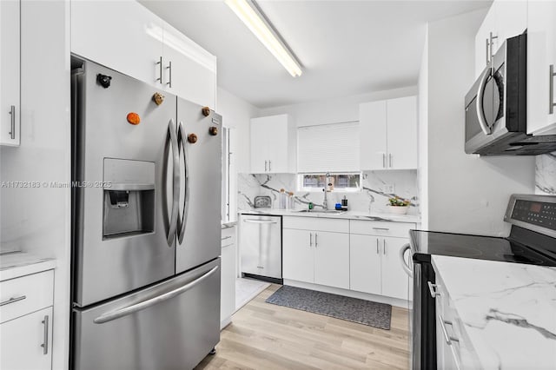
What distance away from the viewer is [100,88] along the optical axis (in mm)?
1222

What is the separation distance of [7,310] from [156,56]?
1.45 meters

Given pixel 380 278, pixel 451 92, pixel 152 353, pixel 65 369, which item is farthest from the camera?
pixel 380 278

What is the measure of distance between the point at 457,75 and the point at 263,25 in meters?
1.44

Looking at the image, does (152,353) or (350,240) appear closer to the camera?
(152,353)

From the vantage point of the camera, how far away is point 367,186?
3574 mm

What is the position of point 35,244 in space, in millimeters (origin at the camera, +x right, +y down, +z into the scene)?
(-1137, 279, 1259)

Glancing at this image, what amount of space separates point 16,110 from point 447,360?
83.9 inches

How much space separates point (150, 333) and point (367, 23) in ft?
8.27

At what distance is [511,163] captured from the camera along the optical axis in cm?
180

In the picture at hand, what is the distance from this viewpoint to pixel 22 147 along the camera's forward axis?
1317 millimetres

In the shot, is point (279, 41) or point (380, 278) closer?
point (279, 41)

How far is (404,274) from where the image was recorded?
277 cm

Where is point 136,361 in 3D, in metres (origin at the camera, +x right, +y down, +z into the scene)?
(-0.72, 0.90, 1.37)

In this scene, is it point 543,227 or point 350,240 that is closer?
point 543,227

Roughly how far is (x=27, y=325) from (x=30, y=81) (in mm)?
1092

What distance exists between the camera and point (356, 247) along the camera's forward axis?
299cm

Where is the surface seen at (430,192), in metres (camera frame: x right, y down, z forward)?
(1.14, 0.06, 2.00)

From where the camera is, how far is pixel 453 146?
1957 mm

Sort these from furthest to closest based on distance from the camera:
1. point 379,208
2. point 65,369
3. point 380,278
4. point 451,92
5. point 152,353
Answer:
point 379,208, point 380,278, point 451,92, point 152,353, point 65,369

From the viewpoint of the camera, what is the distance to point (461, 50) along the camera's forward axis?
6.38ft

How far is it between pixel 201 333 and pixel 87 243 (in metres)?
1.03

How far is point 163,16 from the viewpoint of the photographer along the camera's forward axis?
6.49 feet
